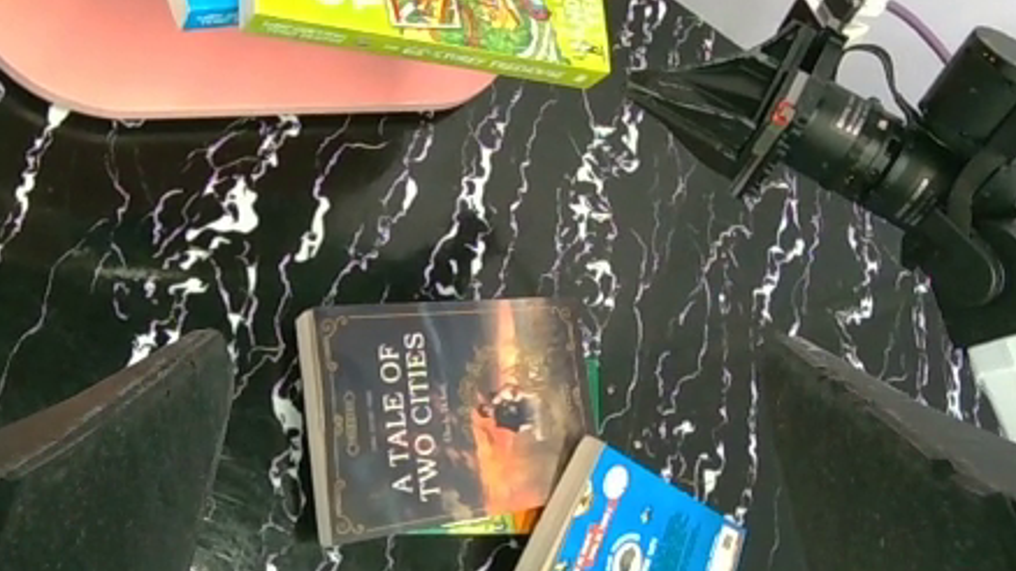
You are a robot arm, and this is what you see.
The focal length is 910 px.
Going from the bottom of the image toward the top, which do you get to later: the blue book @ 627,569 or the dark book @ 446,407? the dark book
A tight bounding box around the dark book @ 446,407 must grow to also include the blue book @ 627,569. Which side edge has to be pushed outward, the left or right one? right
